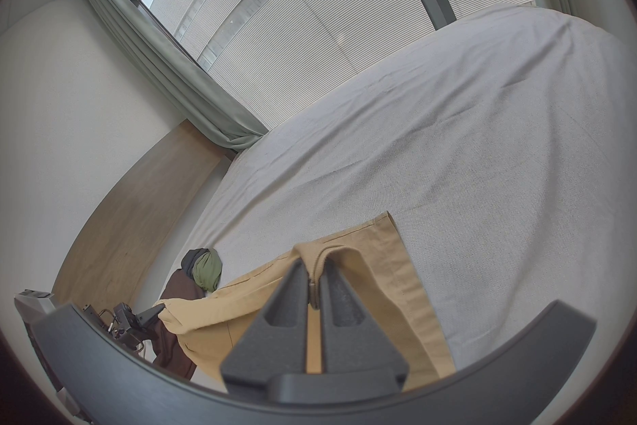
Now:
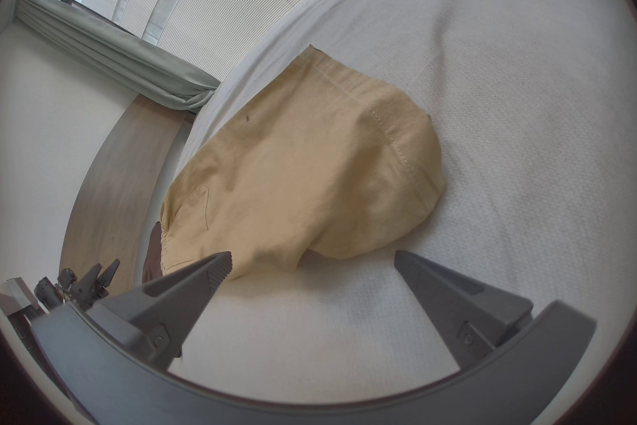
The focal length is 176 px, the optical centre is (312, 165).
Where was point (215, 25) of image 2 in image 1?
[273, 75]
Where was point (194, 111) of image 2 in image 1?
[235, 150]
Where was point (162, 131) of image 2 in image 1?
[200, 163]
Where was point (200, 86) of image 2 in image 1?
[247, 130]
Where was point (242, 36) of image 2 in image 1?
[296, 92]
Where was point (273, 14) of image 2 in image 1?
[331, 77]
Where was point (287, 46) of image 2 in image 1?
[350, 156]
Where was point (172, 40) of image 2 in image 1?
[228, 77]
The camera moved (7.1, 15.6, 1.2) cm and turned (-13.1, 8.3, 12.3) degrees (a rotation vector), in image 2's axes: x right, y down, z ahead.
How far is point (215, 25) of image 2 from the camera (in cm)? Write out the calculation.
Same point in image 1: (273, 75)
Lens distortion: too large to triangulate
Depth by eye ~ 80.1 cm
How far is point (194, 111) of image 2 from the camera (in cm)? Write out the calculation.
Same point in image 1: (235, 150)
Lens distortion: too large to triangulate
Depth by eye ~ 108.6 cm
